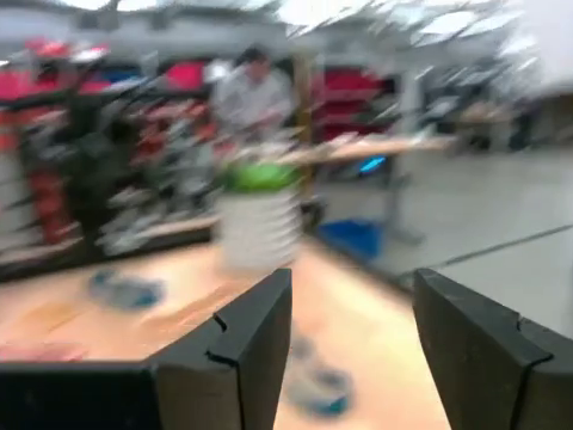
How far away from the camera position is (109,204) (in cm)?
69.7

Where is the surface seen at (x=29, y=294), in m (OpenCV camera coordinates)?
(-0.385, 0.119, 0.604)

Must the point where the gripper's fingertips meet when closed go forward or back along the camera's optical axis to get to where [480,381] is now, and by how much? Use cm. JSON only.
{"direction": "back", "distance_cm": 3.9}

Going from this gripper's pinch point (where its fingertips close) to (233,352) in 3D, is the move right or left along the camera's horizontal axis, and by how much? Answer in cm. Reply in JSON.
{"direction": "left", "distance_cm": 2.7}

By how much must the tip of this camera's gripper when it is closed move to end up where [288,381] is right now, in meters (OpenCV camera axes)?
(-0.016, 0.139, 0.259)

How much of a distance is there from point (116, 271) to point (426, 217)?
125.35 inches

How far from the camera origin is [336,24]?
16.260 ft

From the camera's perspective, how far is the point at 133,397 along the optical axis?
37mm

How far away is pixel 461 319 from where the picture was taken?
75mm

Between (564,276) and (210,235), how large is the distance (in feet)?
7.61

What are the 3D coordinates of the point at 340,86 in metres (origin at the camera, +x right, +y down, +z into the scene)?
(0.655, -1.532, 4.596)

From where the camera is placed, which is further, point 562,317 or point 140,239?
point 562,317

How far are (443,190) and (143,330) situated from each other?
4374 millimetres

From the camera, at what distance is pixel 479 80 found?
4.94 meters

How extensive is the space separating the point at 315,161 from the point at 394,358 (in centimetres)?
203.0

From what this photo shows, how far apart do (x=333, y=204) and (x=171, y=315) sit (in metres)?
3.52

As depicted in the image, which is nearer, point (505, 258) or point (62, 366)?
point (62, 366)

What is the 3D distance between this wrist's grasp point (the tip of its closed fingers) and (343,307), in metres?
0.40

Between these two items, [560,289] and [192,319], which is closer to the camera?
[192,319]

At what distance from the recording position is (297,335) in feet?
1.44

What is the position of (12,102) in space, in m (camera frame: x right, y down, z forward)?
(-1.443, -0.596, 2.139)

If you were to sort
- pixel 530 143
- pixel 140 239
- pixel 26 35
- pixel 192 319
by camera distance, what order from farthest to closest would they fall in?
1. pixel 530 143
2. pixel 26 35
3. pixel 140 239
4. pixel 192 319

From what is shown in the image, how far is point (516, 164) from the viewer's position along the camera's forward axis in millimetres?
5097

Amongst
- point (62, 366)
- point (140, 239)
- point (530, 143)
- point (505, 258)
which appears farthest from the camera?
point (530, 143)

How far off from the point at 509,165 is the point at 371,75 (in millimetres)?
2284

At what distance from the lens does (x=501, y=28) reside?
15.629 ft

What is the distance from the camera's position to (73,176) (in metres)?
0.53
